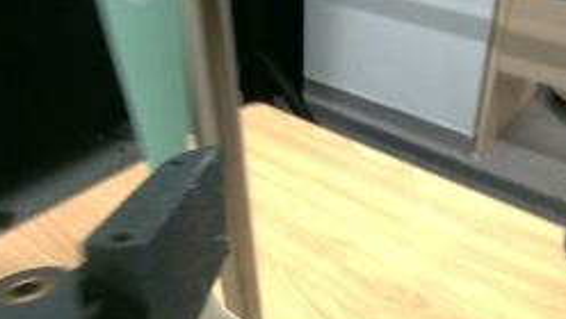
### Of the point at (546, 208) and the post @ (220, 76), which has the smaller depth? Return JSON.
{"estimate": "post @ (220, 76)"}

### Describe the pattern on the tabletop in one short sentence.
The tabletop has a streaky wood-grain pattern.

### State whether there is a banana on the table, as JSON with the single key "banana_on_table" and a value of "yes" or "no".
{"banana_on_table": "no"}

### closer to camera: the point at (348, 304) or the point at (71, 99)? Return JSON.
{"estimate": "point at (348, 304)"}

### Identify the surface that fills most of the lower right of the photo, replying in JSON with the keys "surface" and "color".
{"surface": "wooden tabletop", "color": "light tan"}

